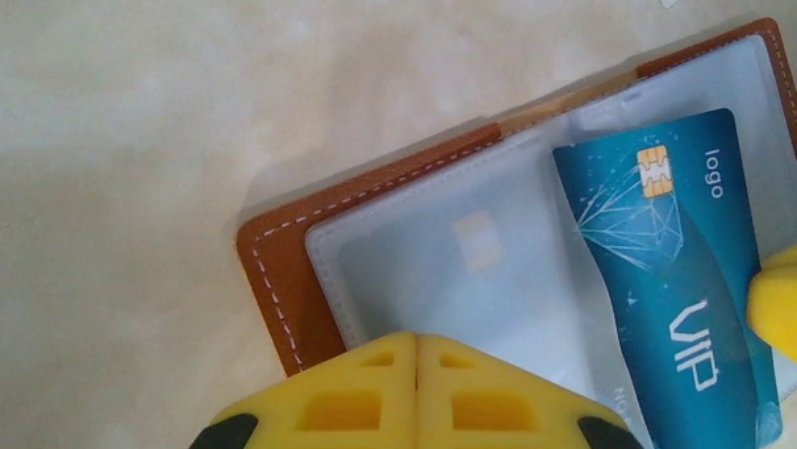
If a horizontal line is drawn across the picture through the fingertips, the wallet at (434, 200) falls above it.
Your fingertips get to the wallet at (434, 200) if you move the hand 0.1 in to the right, 0.9 in up and 0.8 in forward.
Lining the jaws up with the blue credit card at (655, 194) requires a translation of 2.1 in to the right and 0.6 in up.
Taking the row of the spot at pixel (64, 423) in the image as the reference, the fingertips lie above it.
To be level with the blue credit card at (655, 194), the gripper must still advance 1.3 in.
